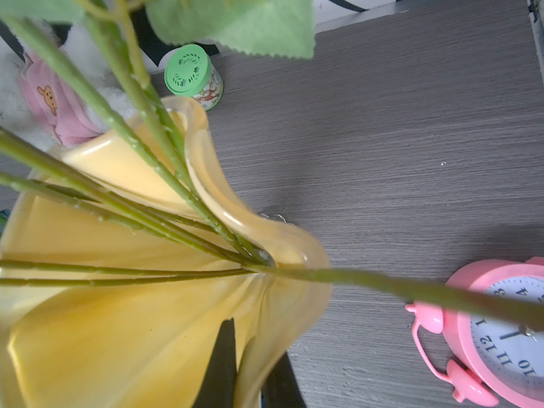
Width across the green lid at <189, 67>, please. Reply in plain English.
In reality, the green lid at <189, 67> is 0.067 meters wide.

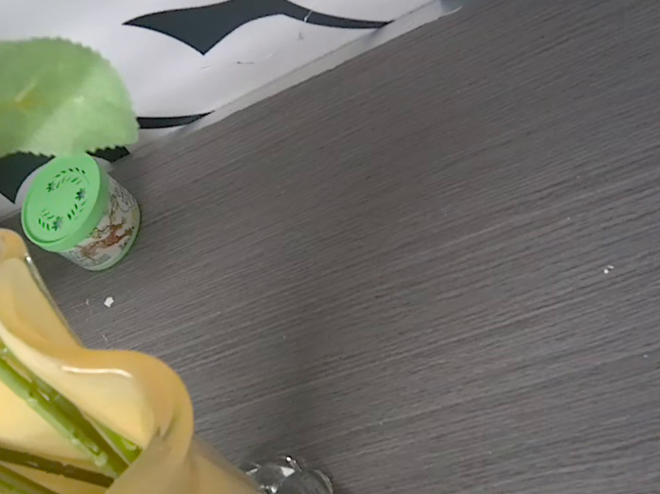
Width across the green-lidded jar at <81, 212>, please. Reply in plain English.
In reality, the green-lidded jar at <81, 212> is 0.084 meters wide.

